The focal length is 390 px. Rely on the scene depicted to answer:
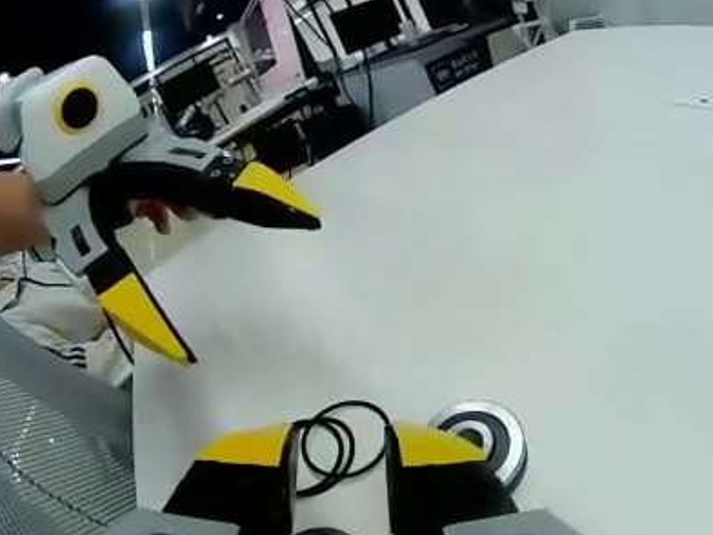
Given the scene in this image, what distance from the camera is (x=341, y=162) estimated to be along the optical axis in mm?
557

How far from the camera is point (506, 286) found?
212 millimetres

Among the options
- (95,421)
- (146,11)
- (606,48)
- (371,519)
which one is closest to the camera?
(371,519)

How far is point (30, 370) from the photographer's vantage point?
0.20 meters

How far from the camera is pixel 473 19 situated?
2023mm

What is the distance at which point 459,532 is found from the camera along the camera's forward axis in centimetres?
5.1

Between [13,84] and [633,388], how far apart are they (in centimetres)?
35.1

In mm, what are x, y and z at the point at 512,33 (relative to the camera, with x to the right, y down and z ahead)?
(971, -1382, 1878)

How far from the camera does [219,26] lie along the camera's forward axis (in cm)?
408.1

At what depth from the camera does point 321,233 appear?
14.83 inches

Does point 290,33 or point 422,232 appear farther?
point 290,33

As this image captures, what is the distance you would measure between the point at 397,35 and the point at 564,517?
283.4cm

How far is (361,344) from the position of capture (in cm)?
22.5

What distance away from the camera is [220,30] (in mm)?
4132

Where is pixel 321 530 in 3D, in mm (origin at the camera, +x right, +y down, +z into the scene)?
(-11, 97, 118)

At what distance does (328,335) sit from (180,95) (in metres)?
3.46

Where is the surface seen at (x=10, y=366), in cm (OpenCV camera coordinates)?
(-24.7, 7.8, 18.7)

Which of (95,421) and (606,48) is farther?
(606,48)

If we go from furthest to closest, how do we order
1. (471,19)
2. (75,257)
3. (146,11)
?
(146,11)
(471,19)
(75,257)

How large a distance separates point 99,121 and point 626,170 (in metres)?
0.36

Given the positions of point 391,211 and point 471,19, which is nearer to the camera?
point 391,211

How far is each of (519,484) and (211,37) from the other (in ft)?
17.52

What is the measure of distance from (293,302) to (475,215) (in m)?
0.16
